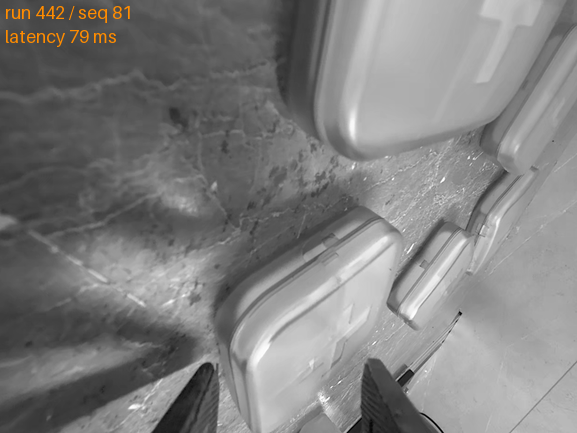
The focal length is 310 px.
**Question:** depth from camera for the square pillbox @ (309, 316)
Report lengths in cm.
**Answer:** Roughly 9.1 centimeters

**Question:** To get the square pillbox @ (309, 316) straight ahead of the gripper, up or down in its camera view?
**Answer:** Up

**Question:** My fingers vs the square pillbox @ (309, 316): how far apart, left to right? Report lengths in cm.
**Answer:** 0.5 centimeters to the right

